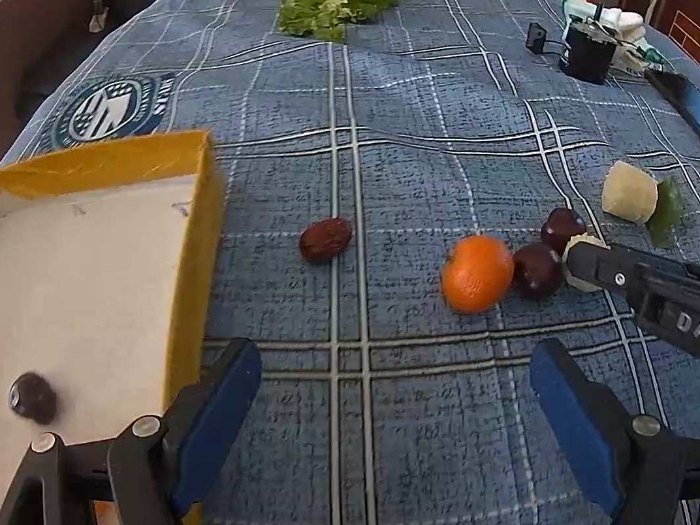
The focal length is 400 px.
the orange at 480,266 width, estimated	31 millimeters.
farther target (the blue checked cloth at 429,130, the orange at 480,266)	The blue checked cloth.
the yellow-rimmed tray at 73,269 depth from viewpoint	189 millimeters.
